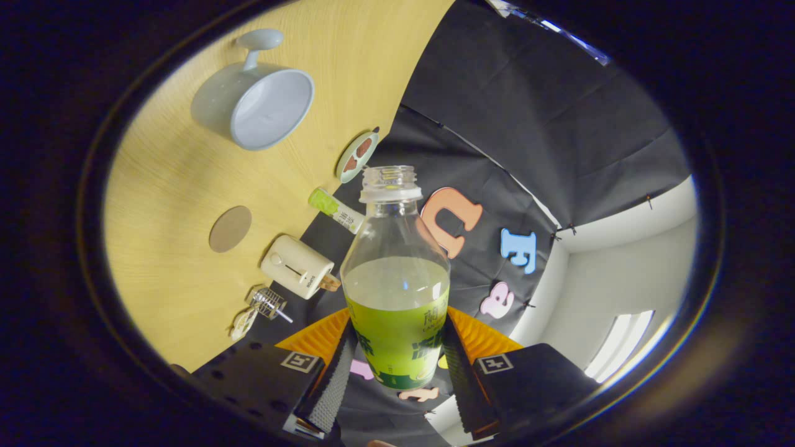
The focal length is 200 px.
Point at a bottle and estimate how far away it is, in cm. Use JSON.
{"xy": [395, 264], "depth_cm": 10.0}
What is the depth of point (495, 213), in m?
0.990
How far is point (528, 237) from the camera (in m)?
1.041
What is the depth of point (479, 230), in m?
0.955
